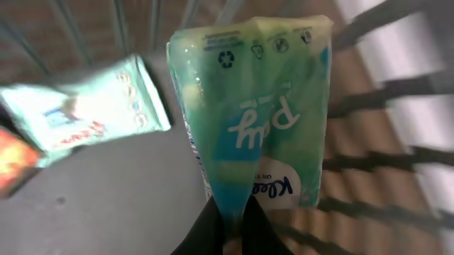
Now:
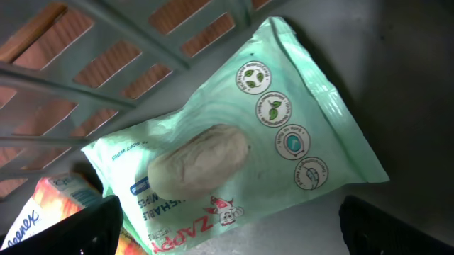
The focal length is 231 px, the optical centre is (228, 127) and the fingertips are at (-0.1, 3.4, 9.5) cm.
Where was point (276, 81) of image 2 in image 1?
[133, 80]
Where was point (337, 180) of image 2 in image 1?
[151, 126]
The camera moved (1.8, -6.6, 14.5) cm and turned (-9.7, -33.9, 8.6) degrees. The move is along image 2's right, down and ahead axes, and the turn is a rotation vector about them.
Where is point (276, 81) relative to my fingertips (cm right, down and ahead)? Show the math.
Same point in image 1: (133, 80)
Lens distortion: small
Without the rotation = (133, 80) rotated by (9.7, 33.9, -8.6) degrees = (265, 46)
Disparity in y = 46 − 81 = -35 px
Pixels from centre = 46 − 127 = -81 px
Depth = (focal length × move down − pixels from centre × move ahead) / disparity = (231 × (-6.6) − (-81) × 14.5) / (-35) = (-1524.6 − (-1174.5)) / (-35) = -350.1 / (-35) = 10.0 cm
Right of the camera = (x − centre x) × depth / focal length = (276 − 228) × 10.0 / 231 = 2.1 cm
Down from the camera = (y − centre y) × depth / focal length = (81 − 127) × 10.0 / 231 = -2.0 cm
Offset = (right, down, depth) − fingertips = (2.1, -2.0, 10.0) − (-0.1, 3.4, 9.5) = (2.2, -5.4, 0.5) cm
Is that point where the fingertips would close? no
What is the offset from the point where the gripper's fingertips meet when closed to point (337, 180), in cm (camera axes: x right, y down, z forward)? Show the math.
Same point in image 1: (151, 126)
Lens distortion: small
Without the rotation = (151, 126) rotated by (9.7, 33.9, -8.6) degrees = (289, 87)
Disparity in y = 87 − 180 = -93 px
Pixels from centre = 87 − 127 = -40 px
Depth = (focal length × move down − pixels from centre × move ahead) / disparity = (231 × (-6.6) − (-40) × 14.5) / (-93) = (-1524.6 − (-580)) / (-93) = -944.6 / (-93) = 10.2 cm
Right of the camera = (x − centre x) × depth / focal length = (337 − 228) × 10.2 / 231 = 4.8 cm
Down from the camera = (y − centre y) × depth / focal length = (180 − 127) × 10.2 / 231 = 2.3 cm
Offset = (right, down, depth) − fingertips = (4.8, 2.3, 10.2) − (-0.1, 3.4, 9.5) = (4.9, -1.1, 0.7) cm
Is that point where the fingertips would close? maybe
